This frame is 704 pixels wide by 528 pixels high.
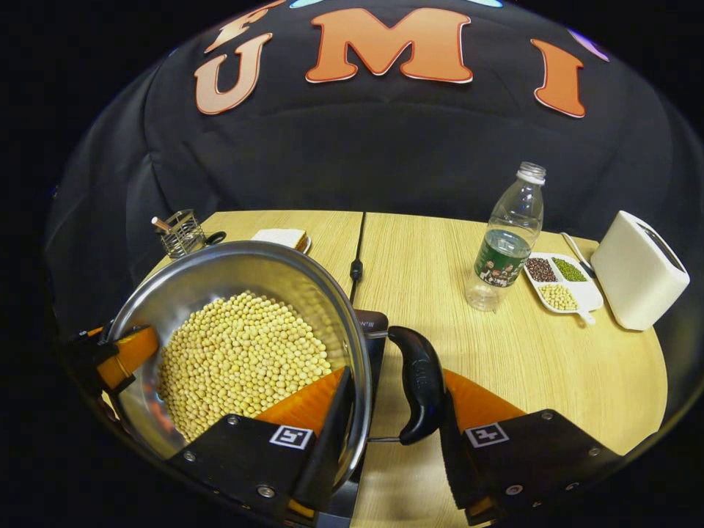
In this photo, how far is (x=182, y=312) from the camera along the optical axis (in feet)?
0.721

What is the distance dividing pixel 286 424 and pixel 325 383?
0.044 m

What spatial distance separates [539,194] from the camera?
18.6 centimetres

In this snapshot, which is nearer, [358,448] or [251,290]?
[358,448]

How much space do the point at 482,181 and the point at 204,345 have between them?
2.084ft

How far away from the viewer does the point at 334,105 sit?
43.7 cm

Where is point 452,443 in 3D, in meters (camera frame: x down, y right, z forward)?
(0.080, 0.038, 0.064)

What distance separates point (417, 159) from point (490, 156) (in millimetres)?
176

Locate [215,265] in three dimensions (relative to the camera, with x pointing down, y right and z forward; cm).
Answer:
(-0.2, -14.2, 22.4)

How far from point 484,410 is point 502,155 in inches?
23.27

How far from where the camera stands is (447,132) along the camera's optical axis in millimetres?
437

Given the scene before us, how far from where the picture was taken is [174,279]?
0.687 feet

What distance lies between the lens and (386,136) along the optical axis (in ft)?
1.561

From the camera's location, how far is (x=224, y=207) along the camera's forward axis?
66.4cm

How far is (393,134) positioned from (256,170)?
14.49 inches

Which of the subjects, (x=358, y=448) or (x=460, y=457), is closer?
(x=460, y=457)

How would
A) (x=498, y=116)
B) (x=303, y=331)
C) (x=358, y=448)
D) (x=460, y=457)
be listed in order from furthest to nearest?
(x=498, y=116)
(x=303, y=331)
(x=358, y=448)
(x=460, y=457)

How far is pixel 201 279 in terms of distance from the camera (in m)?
0.226

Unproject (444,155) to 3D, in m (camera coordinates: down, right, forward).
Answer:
(-0.291, 0.201, 0.478)

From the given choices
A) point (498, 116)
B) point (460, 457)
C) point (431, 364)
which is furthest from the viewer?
point (498, 116)

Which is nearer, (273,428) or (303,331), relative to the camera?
(273,428)

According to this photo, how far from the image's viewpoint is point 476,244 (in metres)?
0.436
